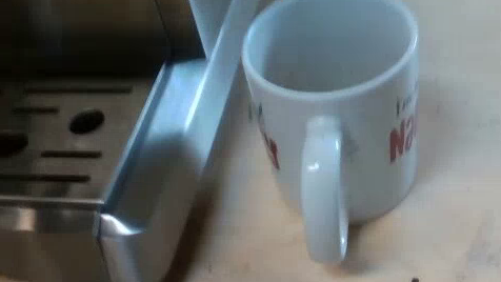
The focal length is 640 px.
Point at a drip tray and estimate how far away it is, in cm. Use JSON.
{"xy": [39, 148], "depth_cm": 33.0}
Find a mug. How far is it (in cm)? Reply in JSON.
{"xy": [334, 95], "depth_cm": 27.3}
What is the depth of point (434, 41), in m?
0.426
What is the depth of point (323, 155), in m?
0.267
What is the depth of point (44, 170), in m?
0.319
